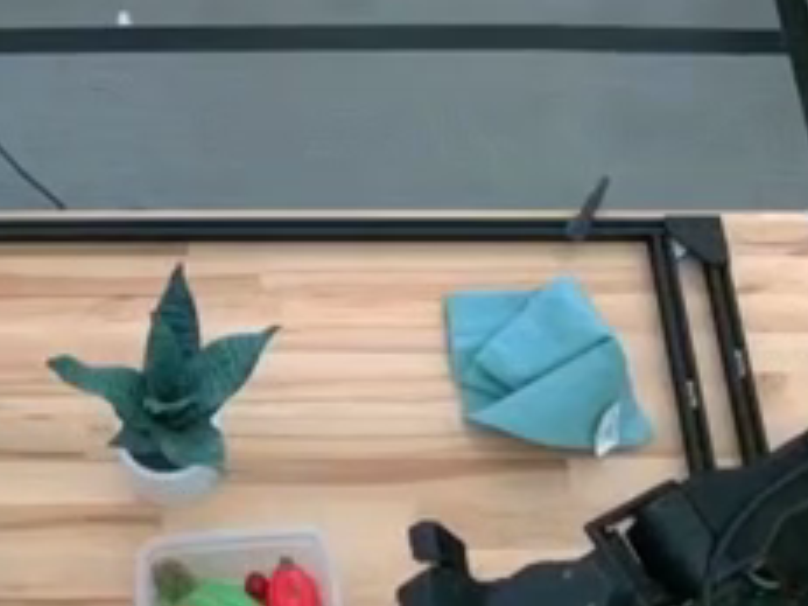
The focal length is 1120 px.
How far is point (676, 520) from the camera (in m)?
0.66
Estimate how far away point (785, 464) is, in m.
0.66
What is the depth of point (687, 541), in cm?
66.0
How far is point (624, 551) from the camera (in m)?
0.66
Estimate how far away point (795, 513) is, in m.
0.66
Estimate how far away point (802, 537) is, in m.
0.88
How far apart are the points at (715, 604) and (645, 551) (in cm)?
5.0
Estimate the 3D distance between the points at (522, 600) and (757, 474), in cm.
16.9
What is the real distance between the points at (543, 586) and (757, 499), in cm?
14.9
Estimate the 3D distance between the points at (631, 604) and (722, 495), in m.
0.09
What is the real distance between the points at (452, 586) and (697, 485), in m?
0.16
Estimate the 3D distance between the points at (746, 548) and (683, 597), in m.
0.05
